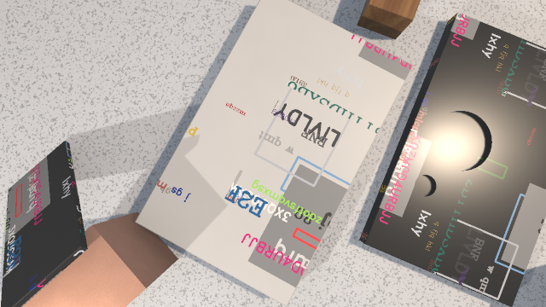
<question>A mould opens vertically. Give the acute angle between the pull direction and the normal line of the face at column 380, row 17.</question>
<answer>90°</answer>
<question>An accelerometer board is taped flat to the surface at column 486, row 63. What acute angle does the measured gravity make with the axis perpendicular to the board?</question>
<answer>0°</answer>
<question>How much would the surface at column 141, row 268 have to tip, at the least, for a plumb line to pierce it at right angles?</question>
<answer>90°</answer>
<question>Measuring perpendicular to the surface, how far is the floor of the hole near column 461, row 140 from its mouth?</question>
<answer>0.5 centimetres</answer>
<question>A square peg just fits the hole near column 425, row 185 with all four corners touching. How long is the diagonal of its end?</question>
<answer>1.8 centimetres</answer>
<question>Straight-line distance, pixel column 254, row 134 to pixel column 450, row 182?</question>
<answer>16.4 centimetres</answer>
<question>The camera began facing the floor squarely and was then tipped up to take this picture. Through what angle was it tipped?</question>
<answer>3°</answer>
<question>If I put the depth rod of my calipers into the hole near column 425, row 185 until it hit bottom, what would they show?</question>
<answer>0.4 centimetres</answer>
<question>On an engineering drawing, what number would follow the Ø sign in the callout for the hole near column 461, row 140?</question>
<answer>5.0 centimetres</answer>
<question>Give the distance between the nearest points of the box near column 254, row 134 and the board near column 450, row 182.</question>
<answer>2.1 centimetres</answer>
